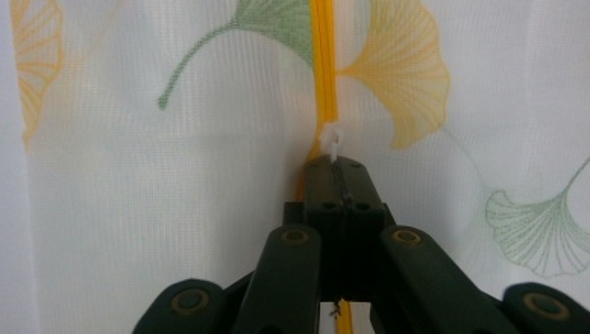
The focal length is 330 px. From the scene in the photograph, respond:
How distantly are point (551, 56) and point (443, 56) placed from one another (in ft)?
0.157

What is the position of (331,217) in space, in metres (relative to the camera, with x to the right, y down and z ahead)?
(0.008, 0.011, 0.074)

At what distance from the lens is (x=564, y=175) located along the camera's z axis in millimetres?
135

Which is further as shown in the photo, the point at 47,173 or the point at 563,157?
the point at 563,157

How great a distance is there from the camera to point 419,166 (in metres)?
0.123

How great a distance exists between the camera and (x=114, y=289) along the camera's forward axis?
10.7 cm

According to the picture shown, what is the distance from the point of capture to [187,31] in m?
0.104

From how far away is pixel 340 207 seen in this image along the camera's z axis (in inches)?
2.98

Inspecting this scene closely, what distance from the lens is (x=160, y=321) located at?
0.166 feet

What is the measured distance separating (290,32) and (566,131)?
0.119m

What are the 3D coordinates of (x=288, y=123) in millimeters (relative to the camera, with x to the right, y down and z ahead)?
(-2, -13, 98)

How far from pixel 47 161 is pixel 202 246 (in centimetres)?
5.3

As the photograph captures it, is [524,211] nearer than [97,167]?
No

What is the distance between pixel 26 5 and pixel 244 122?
7.0 centimetres

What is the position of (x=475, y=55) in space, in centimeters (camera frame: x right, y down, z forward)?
(6.8, -4.2, 12.3)

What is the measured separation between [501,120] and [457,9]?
0.045 metres

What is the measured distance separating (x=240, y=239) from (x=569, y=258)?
0.140 metres

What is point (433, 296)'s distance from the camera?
0.053 metres

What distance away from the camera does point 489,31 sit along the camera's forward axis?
4.86 inches

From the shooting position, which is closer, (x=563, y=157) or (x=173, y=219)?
(x=173, y=219)

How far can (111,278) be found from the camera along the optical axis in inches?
4.20
